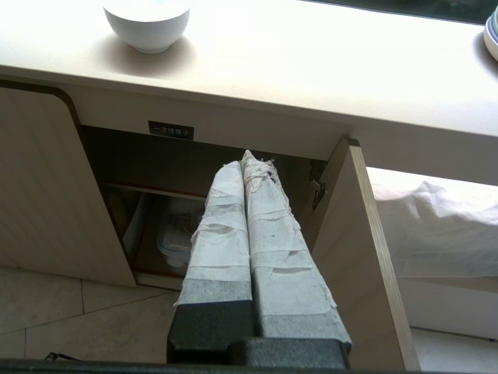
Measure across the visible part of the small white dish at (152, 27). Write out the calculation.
Physical size ≈ 9.1 cm
Edge pixels: (111, 27), (186, 27)
Size in pixels = 186 - 111 = 75 px
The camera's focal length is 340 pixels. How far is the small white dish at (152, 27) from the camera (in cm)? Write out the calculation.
Depth = focal length * physical size / size in pixels = 340 * 9.1 / 75 = 41.3 cm
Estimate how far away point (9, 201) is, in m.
0.73
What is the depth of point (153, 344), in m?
1.10
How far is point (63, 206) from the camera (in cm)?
71.4
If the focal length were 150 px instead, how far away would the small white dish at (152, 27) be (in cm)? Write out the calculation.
Depth = focal length * physical size / size in pixels = 150 * 9.1 / 75 = 18.2 cm
